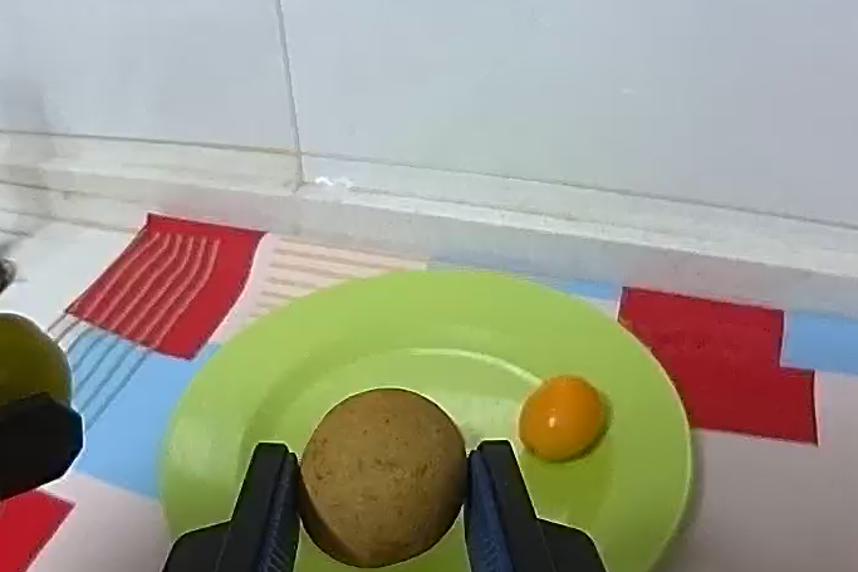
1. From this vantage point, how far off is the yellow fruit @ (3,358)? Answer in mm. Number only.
144
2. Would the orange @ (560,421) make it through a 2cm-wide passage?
no
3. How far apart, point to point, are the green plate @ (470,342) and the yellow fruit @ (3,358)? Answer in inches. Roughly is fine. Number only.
10
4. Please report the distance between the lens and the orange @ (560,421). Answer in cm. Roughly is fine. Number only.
30
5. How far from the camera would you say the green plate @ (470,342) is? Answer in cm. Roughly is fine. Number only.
37
